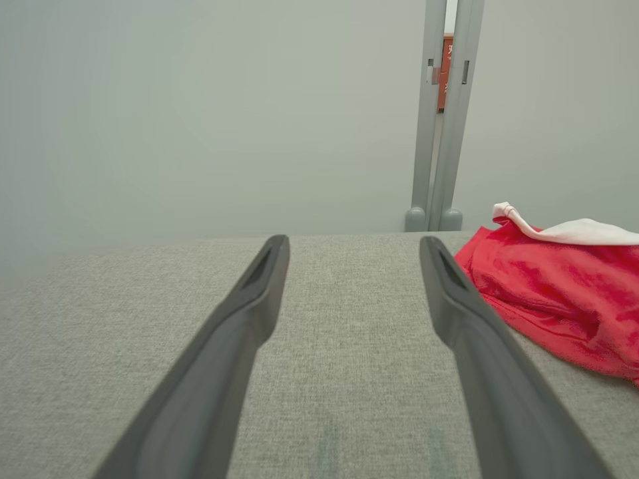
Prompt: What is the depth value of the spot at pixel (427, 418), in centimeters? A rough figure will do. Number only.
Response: 16

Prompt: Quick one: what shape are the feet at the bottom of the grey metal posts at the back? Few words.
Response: Rounded, dome-like

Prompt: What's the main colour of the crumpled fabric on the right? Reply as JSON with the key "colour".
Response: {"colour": "red"}

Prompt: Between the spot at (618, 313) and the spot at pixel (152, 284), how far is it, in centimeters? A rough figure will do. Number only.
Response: 31

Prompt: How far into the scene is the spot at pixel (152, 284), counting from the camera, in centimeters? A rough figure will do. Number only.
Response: 27

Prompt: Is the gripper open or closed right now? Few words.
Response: Open

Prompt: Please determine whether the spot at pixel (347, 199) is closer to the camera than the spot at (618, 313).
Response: No.

